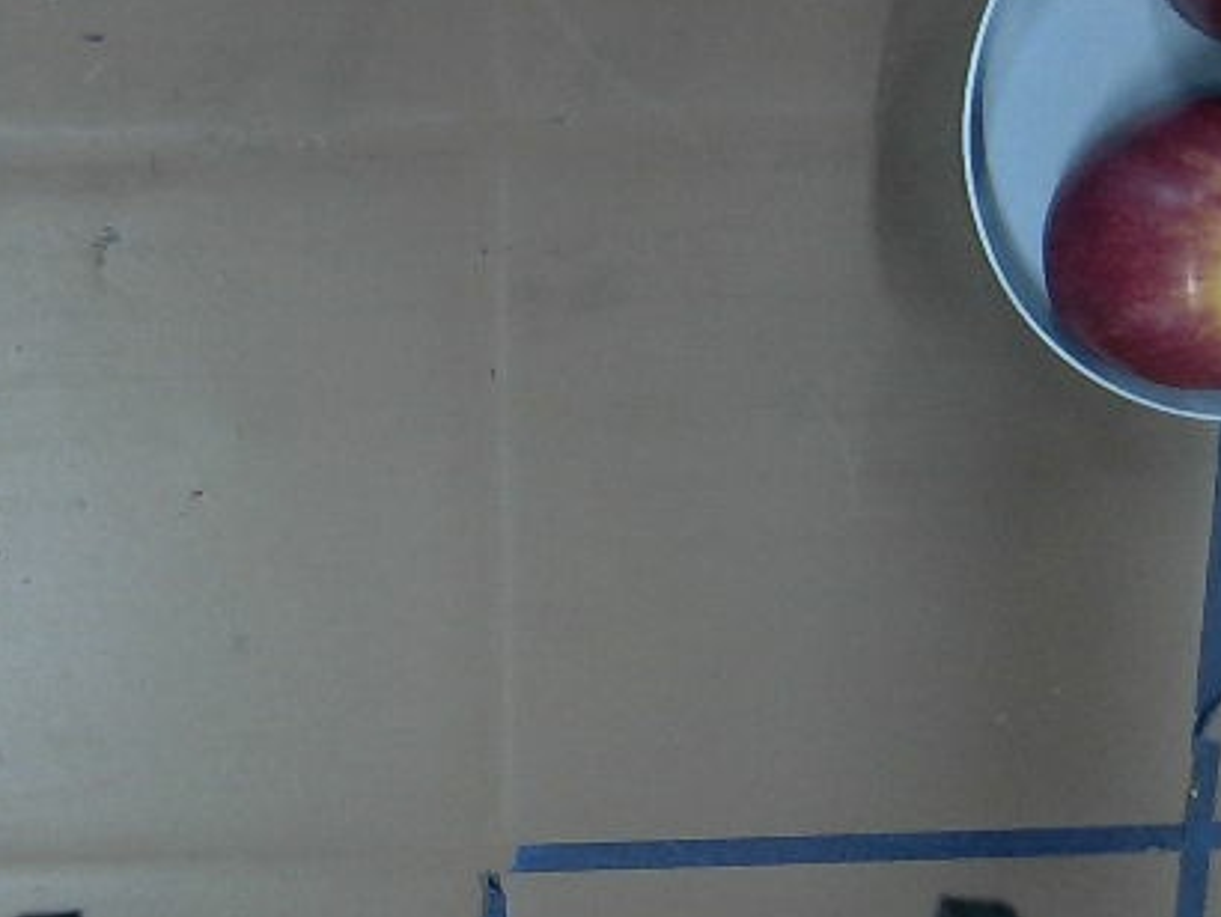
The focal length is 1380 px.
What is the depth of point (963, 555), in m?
0.442
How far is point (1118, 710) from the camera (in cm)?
45.2
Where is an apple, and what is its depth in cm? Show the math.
Position in the image: (1198, 230)
Endpoints: (1194, 102), (1194, 388)
Size in the image = 388 - 102 = 286 px
Physical size ~ 7.7 cm
Depth = focal length * physical size / size in the image = 1380 * 7.7 / 286 = 37.2 cm
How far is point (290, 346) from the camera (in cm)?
42.7
